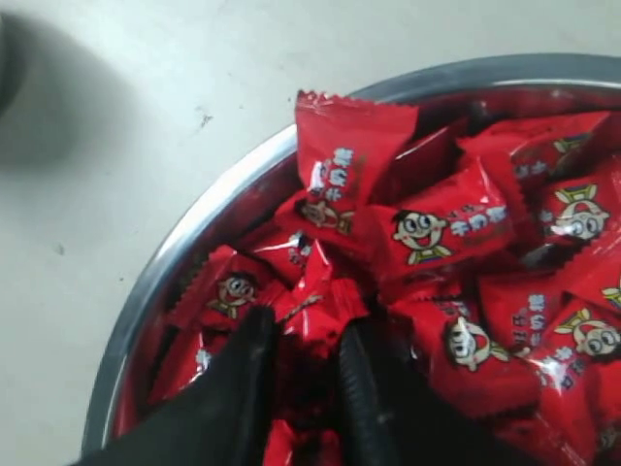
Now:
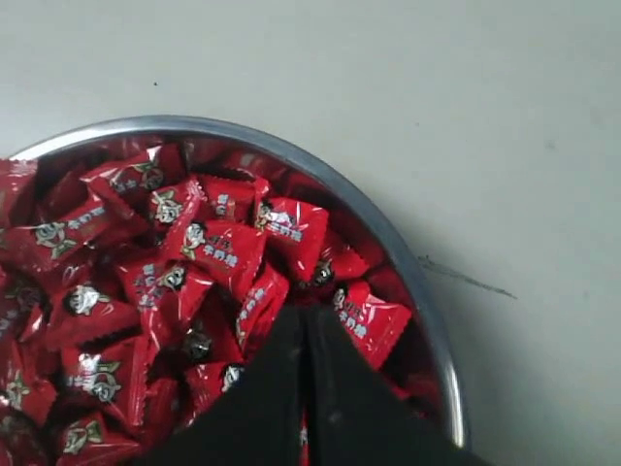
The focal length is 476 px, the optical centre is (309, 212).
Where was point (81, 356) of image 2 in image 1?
hidden
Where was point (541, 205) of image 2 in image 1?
out of view
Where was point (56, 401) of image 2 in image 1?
out of view
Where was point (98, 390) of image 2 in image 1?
out of view
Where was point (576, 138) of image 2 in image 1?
out of view
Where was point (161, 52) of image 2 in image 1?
out of view
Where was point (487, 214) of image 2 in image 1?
out of view
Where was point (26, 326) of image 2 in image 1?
hidden
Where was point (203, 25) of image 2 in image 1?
out of view
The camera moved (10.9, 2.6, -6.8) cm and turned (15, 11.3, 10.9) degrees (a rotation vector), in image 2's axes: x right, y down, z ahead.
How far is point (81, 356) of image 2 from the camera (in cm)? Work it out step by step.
Match in image 1: hidden, so can't triangulate
Depth by eye ≈ 17.5 cm
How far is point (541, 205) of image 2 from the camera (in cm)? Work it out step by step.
Match in image 1: out of view, so can't triangulate
Depth by eye ≈ 21.2 cm
